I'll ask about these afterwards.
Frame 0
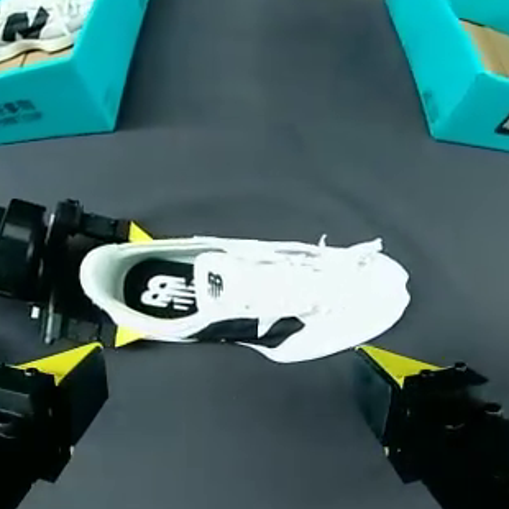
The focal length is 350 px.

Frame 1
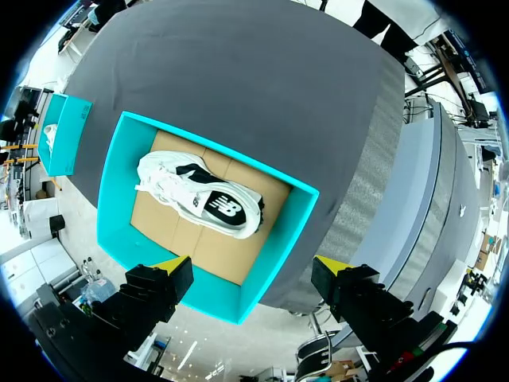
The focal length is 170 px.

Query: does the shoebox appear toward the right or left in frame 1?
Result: left
